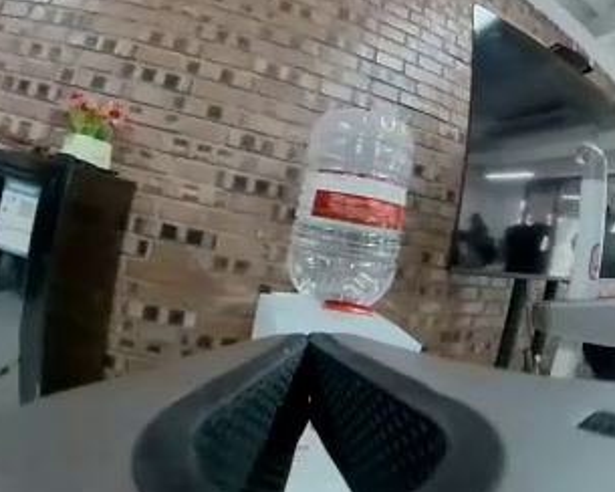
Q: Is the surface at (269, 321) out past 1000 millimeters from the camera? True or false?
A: False
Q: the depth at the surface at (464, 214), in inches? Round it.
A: Approx. 27 inches
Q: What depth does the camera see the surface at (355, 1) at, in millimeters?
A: Approx. 902 millimeters
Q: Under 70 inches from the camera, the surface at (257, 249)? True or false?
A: True
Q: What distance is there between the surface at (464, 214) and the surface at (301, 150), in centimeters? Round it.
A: Approx. 53 centimeters
